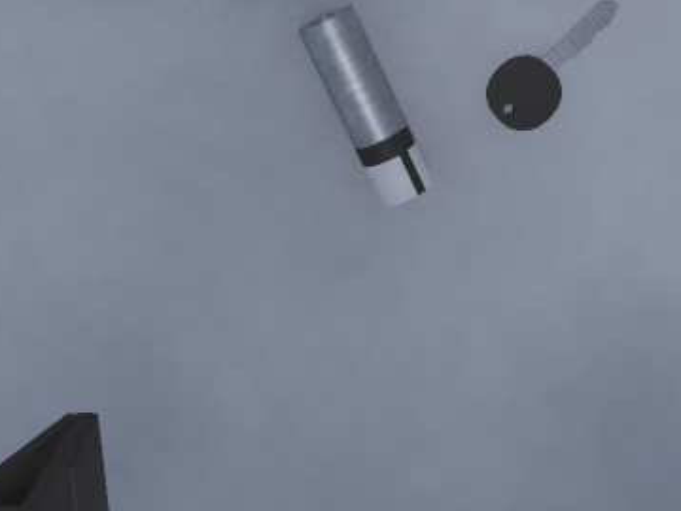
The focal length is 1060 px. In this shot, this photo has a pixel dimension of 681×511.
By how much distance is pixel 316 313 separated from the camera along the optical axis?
417 millimetres

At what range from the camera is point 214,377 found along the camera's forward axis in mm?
425

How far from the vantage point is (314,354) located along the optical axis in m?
0.422

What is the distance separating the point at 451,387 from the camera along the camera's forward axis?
42.8cm

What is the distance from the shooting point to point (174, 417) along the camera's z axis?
43.0 centimetres

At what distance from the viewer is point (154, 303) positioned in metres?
0.414

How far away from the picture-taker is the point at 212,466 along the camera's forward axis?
0.438 m

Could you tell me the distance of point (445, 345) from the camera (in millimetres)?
422
